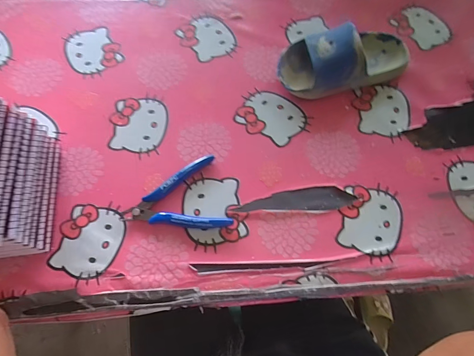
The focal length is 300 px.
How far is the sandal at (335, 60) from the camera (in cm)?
38.4
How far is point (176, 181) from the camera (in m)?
0.33
